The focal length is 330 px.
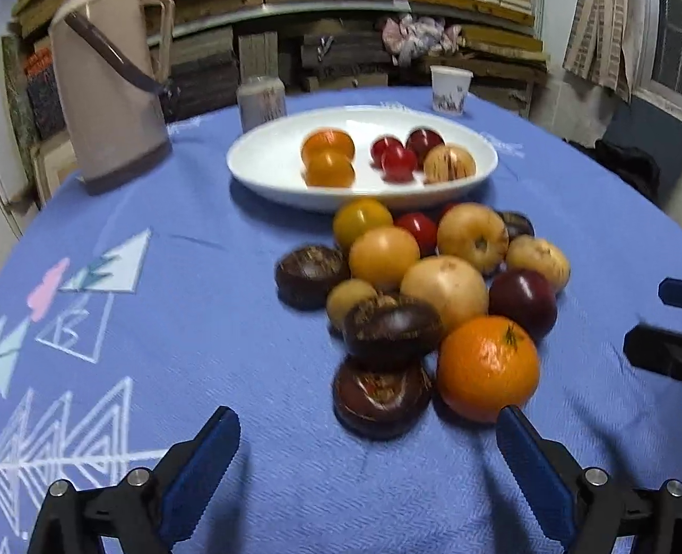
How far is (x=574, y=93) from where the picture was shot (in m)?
1.149

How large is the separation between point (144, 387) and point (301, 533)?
11.4 centimetres

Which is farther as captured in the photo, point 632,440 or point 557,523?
point 632,440

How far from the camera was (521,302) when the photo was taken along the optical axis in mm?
139

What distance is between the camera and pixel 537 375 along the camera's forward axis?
110 mm

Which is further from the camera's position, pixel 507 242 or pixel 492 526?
pixel 507 242

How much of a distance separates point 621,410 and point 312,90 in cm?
147.3

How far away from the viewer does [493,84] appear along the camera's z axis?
4.157 ft

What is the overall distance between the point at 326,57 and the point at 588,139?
4.266ft

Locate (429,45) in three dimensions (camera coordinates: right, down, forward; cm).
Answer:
(34.5, -101.8, 111.5)

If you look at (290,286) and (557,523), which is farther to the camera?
(290,286)

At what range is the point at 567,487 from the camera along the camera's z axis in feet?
0.173

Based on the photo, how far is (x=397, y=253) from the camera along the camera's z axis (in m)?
0.171

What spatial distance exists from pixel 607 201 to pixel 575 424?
0.311 metres

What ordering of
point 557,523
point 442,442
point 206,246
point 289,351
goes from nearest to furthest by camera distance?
point 557,523 → point 442,442 → point 289,351 → point 206,246

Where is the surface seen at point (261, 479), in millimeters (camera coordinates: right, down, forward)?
(-35, 82, 114)

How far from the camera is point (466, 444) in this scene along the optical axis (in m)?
0.119

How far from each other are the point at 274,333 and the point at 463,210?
129 mm

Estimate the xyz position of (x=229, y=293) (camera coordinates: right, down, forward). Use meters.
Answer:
(-0.070, 0.009, 0.197)

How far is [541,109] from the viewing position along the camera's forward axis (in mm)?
1408

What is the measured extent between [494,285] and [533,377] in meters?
0.057

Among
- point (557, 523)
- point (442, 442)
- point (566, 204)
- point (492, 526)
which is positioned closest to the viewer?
point (557, 523)

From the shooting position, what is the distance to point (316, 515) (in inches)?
4.01
